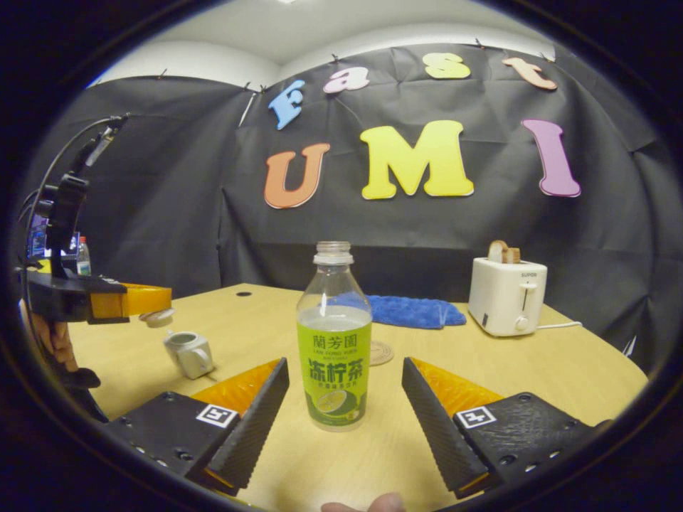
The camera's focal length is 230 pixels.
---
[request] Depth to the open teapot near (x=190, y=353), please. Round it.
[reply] 9 inches
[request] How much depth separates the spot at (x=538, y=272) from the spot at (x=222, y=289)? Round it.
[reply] 20 inches
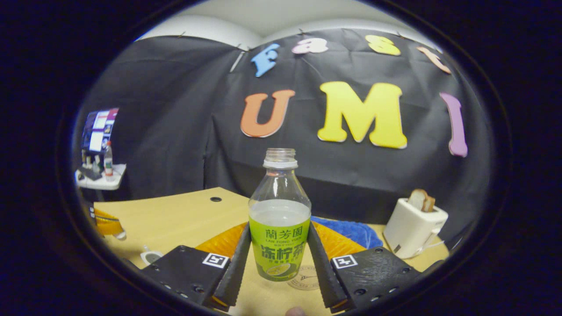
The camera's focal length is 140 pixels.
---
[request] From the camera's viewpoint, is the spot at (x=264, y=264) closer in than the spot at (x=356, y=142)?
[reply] yes
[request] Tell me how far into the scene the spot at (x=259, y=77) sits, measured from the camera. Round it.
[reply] 31 inches
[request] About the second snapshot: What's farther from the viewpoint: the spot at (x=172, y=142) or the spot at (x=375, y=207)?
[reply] the spot at (x=172, y=142)
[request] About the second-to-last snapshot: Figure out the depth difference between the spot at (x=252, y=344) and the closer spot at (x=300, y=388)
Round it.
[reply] 5 inches
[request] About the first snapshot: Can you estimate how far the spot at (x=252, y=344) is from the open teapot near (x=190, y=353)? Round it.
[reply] 6 inches
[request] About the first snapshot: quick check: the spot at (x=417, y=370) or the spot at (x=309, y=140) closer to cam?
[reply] the spot at (x=417, y=370)
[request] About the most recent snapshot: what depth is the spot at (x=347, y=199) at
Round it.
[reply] 19 inches
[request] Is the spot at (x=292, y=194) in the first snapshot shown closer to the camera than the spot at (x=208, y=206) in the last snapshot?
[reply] no
